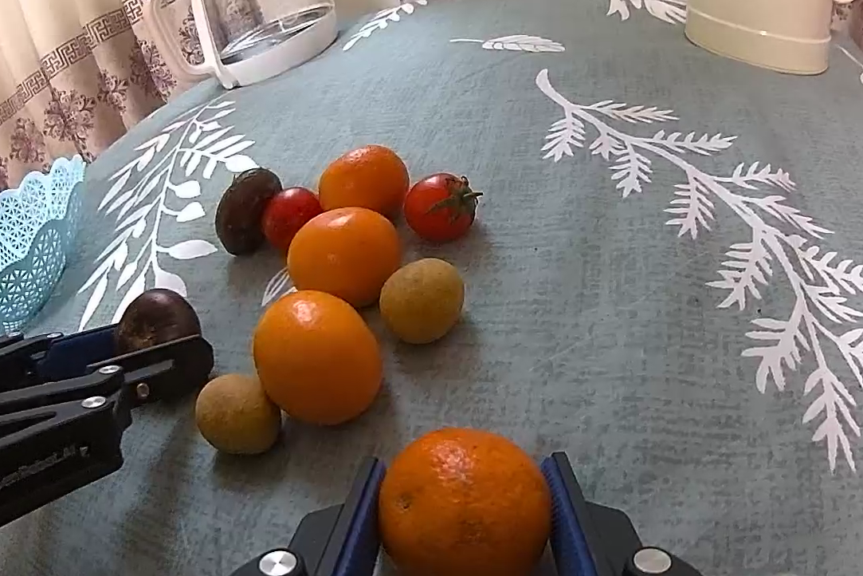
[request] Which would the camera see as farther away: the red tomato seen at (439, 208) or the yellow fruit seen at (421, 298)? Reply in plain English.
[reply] Of the red tomato seen at (439, 208) and the yellow fruit seen at (421, 298), the one sitting further away is the red tomato.
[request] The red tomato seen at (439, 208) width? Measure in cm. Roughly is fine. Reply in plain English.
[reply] The span of the red tomato seen at (439, 208) from edge to edge is 3 cm.
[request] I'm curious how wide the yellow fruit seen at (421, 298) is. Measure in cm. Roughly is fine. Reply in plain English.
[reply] To fit around the yellow fruit seen at (421, 298), the fingers should spread 3 cm.
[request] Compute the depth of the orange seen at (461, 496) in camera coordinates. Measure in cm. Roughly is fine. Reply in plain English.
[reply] Seen from the camera, the orange seen at (461, 496) lies at a depth of 9 cm.
